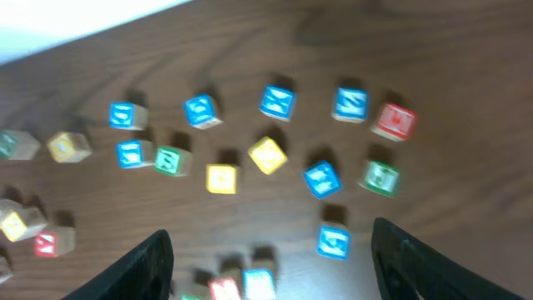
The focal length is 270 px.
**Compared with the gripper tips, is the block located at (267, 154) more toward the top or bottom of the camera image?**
The block located at (267, 154) is closer to the top edge than the gripper tips.

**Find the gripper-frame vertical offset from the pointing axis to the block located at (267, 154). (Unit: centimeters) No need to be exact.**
Move the gripper 6 centimeters down.

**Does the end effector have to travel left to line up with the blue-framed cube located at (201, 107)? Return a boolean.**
true

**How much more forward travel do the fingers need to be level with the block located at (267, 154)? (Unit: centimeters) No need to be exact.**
Approximately 20 centimeters.

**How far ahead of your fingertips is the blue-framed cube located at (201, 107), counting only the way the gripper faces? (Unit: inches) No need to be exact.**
That'd be 9 inches.

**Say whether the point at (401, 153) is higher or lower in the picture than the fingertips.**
The point at (401, 153) is higher in the picture.

